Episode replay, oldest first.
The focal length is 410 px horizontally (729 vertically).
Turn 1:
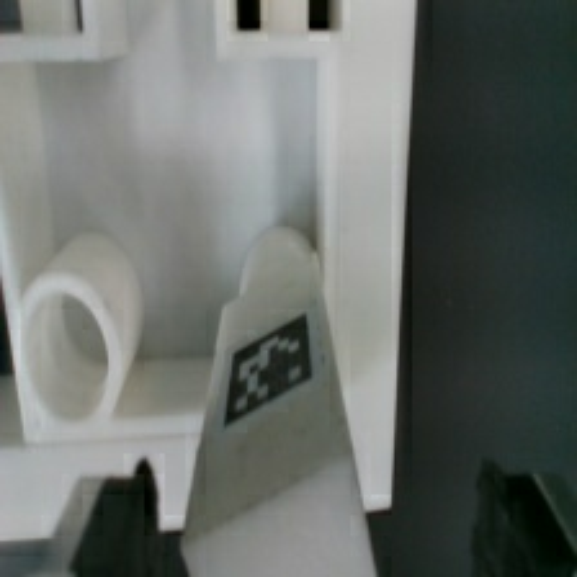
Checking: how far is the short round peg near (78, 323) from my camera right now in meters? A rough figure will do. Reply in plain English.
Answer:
It's roughly 0.15 metres from the lens.
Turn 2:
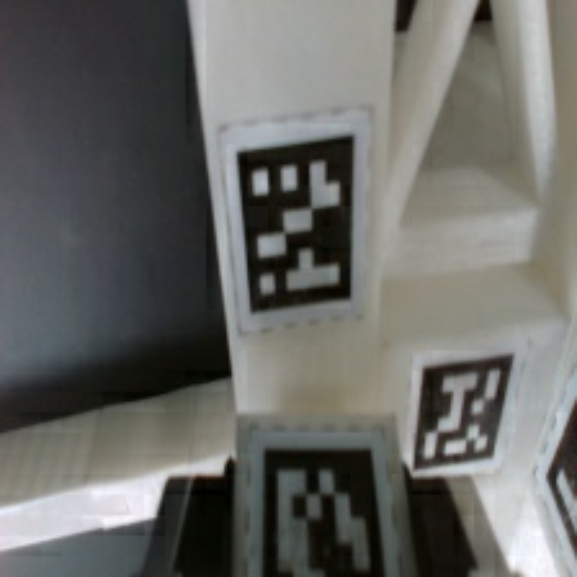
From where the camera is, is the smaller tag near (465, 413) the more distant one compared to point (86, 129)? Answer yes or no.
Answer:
no
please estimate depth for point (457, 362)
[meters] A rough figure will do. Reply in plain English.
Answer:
That's 0.09 metres.
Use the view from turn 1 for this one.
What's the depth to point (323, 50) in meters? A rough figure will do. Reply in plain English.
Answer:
Around 0.12 metres.
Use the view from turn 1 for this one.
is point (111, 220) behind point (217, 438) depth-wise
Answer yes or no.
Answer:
yes
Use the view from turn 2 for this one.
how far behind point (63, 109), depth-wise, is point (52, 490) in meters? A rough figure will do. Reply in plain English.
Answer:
About 0.05 metres.
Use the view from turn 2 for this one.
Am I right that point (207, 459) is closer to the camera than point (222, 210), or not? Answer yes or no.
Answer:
no
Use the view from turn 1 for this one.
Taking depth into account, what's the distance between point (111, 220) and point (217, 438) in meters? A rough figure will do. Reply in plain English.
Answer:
I'd say 0.09 metres.
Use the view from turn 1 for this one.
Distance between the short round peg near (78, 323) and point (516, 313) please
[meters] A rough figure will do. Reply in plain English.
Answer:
Around 0.17 metres.
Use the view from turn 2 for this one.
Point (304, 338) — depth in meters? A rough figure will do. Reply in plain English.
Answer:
About 0.09 metres from the camera.
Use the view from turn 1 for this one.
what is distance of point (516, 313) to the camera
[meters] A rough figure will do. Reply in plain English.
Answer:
Around 0.17 metres.
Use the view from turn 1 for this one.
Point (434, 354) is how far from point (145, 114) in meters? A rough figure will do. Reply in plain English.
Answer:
My estimate is 0.12 metres.
